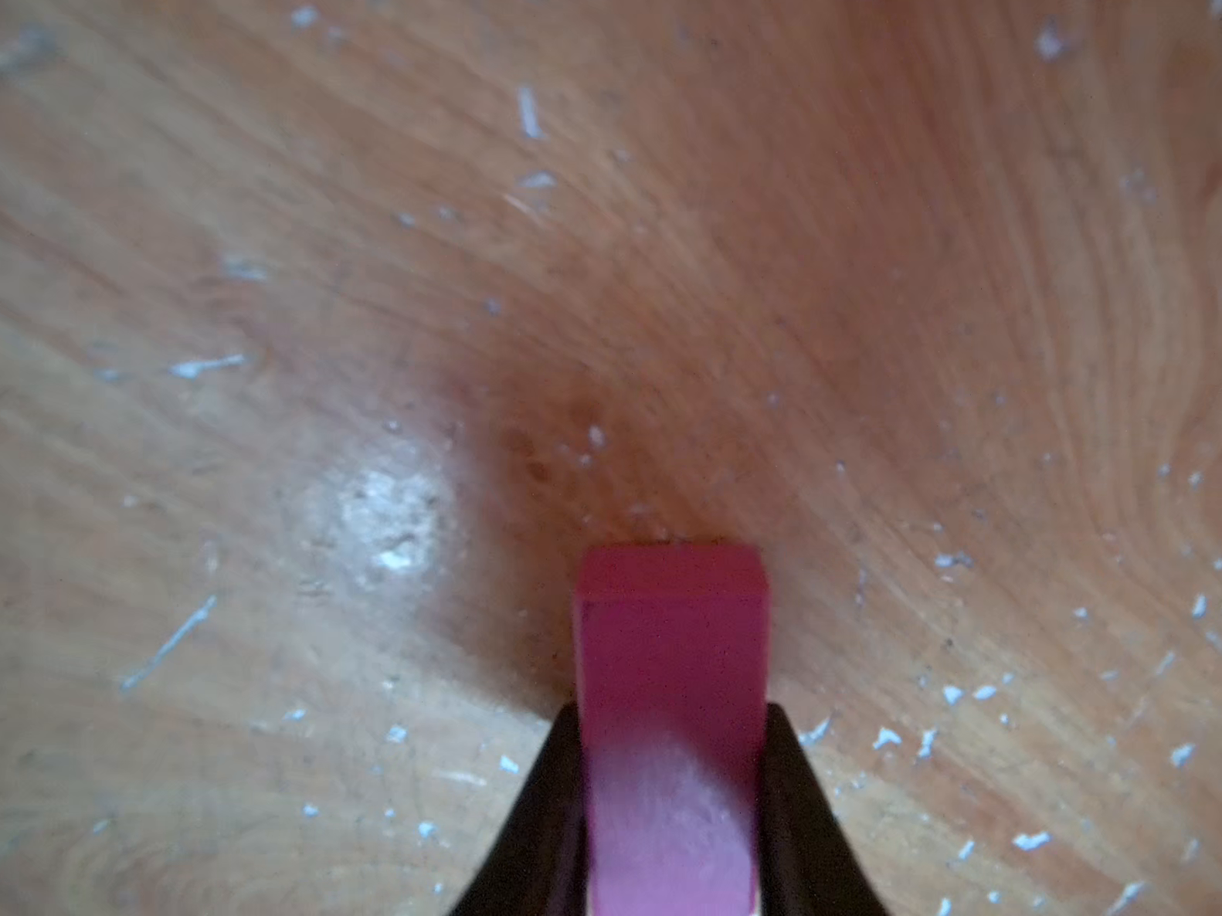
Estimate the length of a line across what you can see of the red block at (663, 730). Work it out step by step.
Physical size ~ 2.8 cm
Edges: (581, 730), (765, 730)
Size in pixels = 765 - 581 = 184 px
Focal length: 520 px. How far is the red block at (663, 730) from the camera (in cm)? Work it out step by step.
Depth = focal length * physical size / size in pixels = 520 * 2.8 / 184 = 7.9 cm
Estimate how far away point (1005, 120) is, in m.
0.076
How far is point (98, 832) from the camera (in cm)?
8.6
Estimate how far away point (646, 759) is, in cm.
8.0
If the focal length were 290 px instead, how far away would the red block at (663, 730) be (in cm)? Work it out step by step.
Depth = focal length * physical size / size in pixels = 290 * 2.8 / 184 = 4.4 cm
